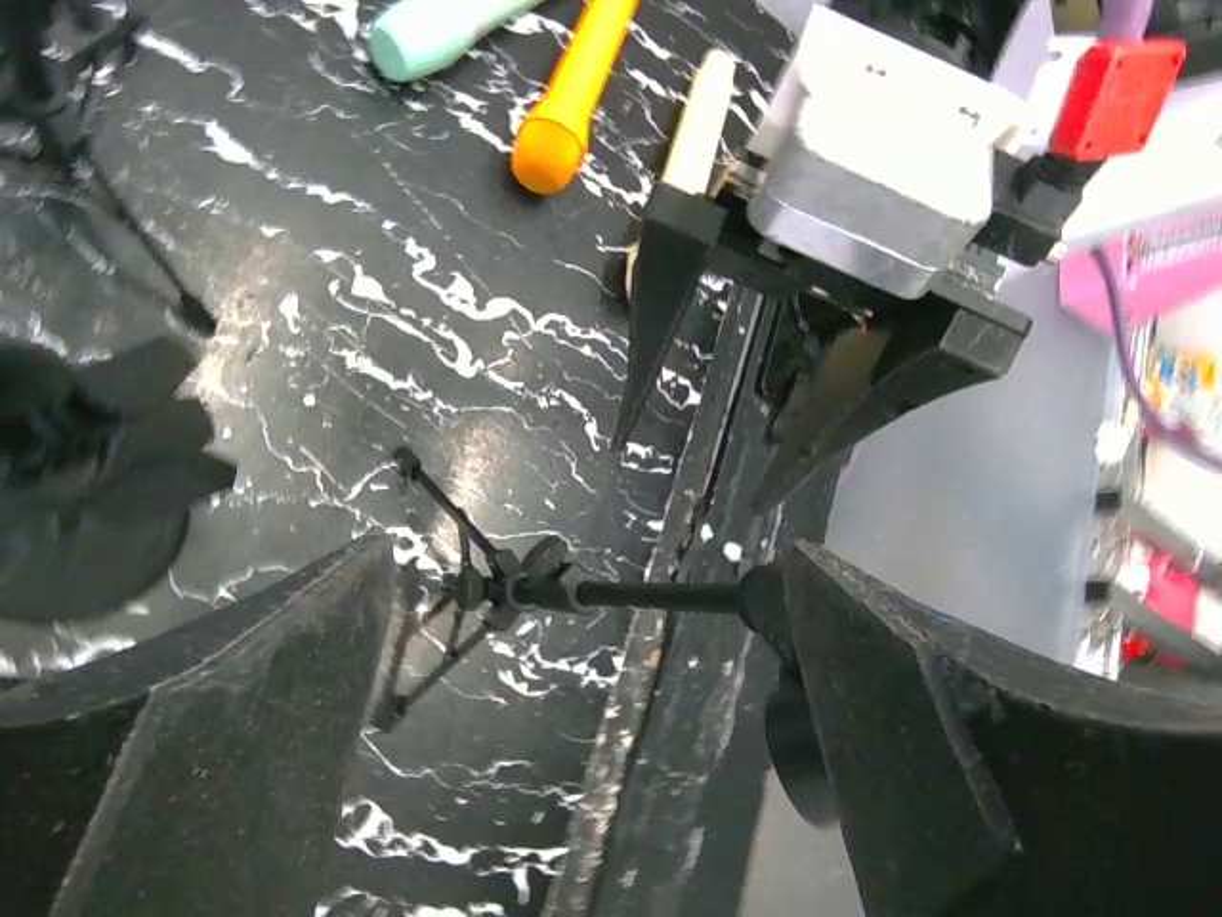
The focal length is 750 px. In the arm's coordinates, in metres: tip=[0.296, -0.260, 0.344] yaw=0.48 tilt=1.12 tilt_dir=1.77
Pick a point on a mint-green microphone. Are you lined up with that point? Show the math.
Mint-green microphone: at (422, 37)
Going straight down, the gripper lands at: (308, 577)
Gap right in the picture: about 0.038 m
Gap up in the picture: about 0.333 m
Picture right, in the arm's axes = (cos(yaw), sin(yaw)) = (cos(0.48), sin(0.48)) = (0.887, 0.462)
Picture up, in the arm's axes = (-sin(yaw), cos(yaw)) = (-0.462, 0.887)
Move = gap right * picture right + gap up * picture up = 0.038 * (0.887, 0.462) + 0.333 * (-0.462, 0.887) = (-0.120, 0.313) m
Target = tip + move = (0.296, -0.260) + (-0.120, 0.313) = (0.176, 0.053) m
Distance to move = sqrt((-0.120)^2 + 0.313^2) = 0.335 m
Lined up (within 0.02 m)? 0.335 >= 0.02, so no
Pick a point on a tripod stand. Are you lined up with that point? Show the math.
Tripod stand: at (41, 85)
Going straight down, the gripper lands at: (308, 577)
Gap right in the picture: about -0.137 m
Gap up in the picture: about 0.203 m
Picture right, in the arm's axes = (cos(yaw), sin(yaw)) = (cos(0.48), sin(0.48)) = (0.887, 0.462)
Picture up, in the arm's axes = (-sin(yaw), cos(yaw)) = (-0.462, 0.887)
Move = gap right * picture right + gap up * picture up = -0.137 * (0.887, 0.462) + 0.203 * (-0.462, 0.887) = (-0.215, 0.117) m
Target = tip + move = (0.296, -0.260) + (-0.215, 0.117) = (0.081, -0.143) m
Distance to move = sqrt((-0.215)^2 + 0.117^2) = 0.245 m
Lined up (within 0.02 m)? 0.245 >= 0.02, so no
